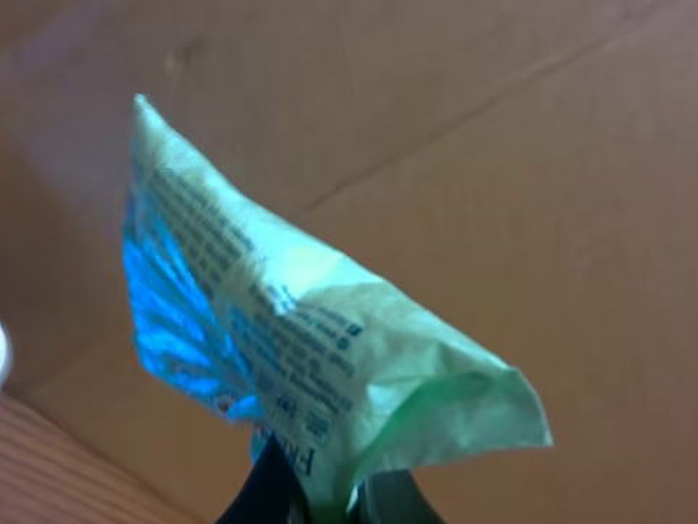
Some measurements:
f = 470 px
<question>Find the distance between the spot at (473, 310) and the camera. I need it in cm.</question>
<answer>32.3 cm</answer>
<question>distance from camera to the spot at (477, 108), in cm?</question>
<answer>25.4 cm</answer>
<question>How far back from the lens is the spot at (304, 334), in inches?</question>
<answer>3.0 in</answer>
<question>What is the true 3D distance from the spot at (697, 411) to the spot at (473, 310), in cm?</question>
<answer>23.9 cm</answer>
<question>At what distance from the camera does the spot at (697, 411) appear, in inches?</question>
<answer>15.8 in</answer>
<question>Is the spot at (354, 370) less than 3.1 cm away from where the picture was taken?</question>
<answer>no</answer>
